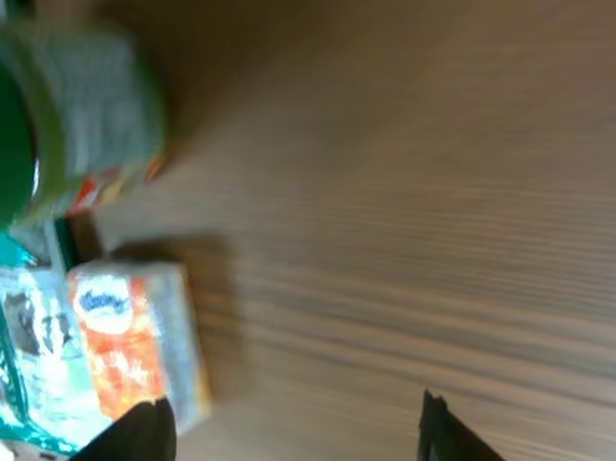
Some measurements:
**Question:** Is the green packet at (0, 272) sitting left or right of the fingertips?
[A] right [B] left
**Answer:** [B] left

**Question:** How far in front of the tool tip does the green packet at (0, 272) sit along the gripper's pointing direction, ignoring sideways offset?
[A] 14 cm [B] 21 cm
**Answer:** [A] 14 cm

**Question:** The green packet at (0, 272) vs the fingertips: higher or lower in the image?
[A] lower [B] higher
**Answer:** [B] higher

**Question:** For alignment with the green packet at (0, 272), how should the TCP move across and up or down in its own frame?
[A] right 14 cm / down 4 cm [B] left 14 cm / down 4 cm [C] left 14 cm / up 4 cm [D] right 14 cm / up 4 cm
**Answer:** [B] left 14 cm / down 4 cm

